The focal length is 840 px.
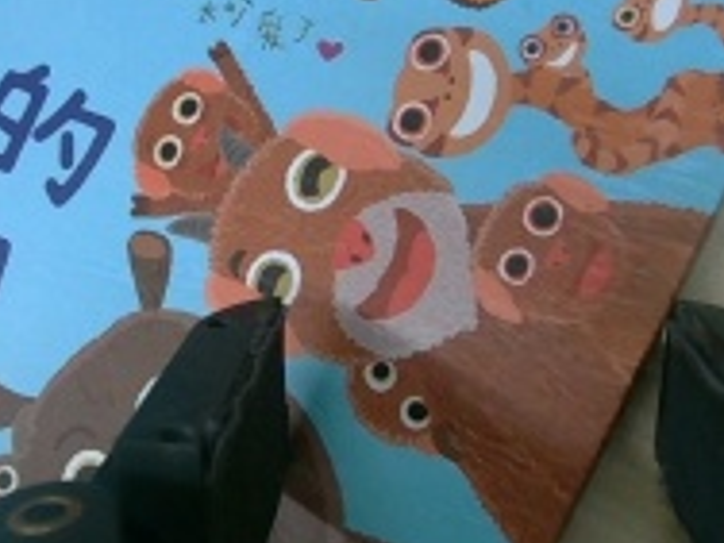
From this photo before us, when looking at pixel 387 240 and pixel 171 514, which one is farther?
pixel 387 240

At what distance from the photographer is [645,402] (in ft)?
0.334

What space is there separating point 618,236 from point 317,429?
4.2 cm

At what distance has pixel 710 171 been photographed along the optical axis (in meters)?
0.102

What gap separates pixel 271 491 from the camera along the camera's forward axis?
0.289 feet

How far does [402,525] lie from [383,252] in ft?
0.120

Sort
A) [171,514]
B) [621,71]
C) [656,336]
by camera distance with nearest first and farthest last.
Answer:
[171,514] < [656,336] < [621,71]

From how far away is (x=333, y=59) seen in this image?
0.122 metres

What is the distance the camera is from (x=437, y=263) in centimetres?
11.2

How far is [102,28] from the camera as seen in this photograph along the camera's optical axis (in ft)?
0.441

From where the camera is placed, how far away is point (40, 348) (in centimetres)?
12.8

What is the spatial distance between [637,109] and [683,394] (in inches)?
1.64

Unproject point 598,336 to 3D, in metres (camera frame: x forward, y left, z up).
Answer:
(0.089, -0.026, -0.007)

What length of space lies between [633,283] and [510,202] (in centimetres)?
2.5

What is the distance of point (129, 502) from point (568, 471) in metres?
0.047

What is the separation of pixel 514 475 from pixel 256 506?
34 millimetres

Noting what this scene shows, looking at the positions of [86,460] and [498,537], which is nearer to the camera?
[498,537]

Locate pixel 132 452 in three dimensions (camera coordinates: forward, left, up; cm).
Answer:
(6.8, 1.8, -1.5)

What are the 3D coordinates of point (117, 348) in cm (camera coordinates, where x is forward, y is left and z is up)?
(12.4, 3.6, -1.1)

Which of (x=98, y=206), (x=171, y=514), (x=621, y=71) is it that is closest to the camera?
(x=171, y=514)

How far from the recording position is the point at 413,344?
111 mm

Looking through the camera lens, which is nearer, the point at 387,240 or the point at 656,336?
the point at 656,336

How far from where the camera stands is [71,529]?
64mm
